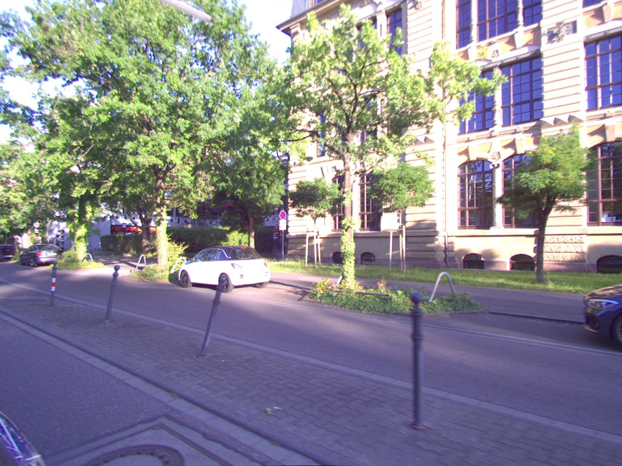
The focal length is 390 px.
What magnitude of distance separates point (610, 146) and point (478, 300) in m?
13.7

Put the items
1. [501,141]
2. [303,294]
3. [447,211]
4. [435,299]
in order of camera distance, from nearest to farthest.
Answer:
[435,299] < [303,294] < [501,141] < [447,211]

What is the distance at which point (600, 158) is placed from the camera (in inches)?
506

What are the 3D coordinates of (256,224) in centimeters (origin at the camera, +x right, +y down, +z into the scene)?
(-326, -50, 2339)

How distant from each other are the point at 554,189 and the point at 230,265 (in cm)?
1032

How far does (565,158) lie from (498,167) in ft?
24.0

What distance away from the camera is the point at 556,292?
37.6 ft

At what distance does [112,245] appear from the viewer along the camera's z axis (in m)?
42.0

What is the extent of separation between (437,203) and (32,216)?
2896 cm

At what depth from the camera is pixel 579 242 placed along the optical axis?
16.8 m

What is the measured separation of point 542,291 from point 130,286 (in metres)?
14.1

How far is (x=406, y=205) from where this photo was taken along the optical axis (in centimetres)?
1588

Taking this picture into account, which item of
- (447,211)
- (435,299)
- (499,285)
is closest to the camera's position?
(435,299)

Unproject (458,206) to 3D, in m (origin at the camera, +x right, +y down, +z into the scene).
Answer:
(7.86, -1.37, 20.73)

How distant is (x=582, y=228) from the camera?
16720 mm

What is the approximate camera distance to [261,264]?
42.3 ft

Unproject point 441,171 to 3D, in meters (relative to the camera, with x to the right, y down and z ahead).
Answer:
(6.92, -3.16, 20.60)

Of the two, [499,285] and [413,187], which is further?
[413,187]

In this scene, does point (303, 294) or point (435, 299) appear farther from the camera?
point (303, 294)

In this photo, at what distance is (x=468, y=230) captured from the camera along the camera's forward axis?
20085 mm

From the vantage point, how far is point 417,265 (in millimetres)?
20367

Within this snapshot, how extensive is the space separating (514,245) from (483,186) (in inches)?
218

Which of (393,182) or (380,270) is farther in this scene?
(380,270)
